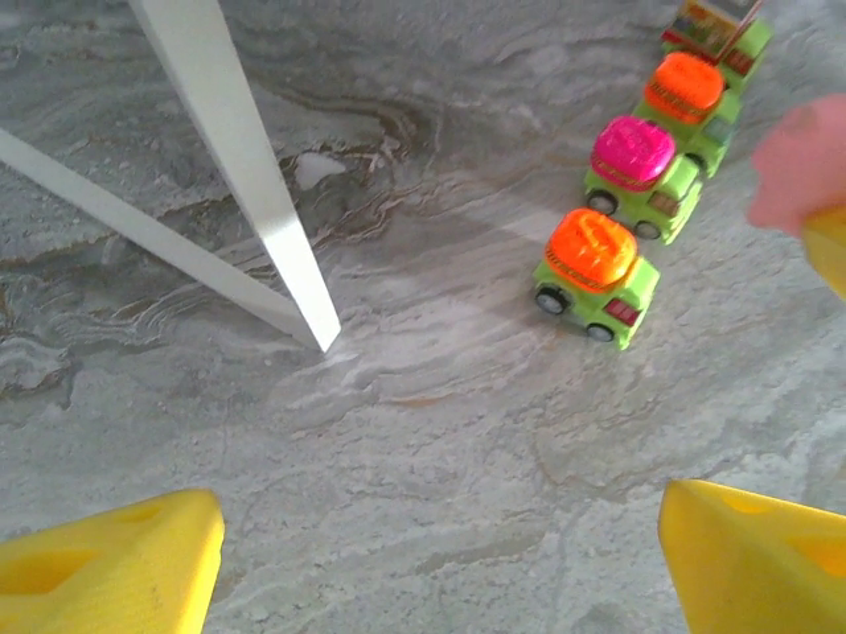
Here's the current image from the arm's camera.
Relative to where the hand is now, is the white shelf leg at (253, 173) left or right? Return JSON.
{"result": "left"}
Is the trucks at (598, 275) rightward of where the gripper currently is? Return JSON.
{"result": true}
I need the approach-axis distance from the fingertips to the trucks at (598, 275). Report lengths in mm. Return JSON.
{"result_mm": 105}
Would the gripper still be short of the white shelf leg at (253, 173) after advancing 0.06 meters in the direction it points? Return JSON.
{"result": false}
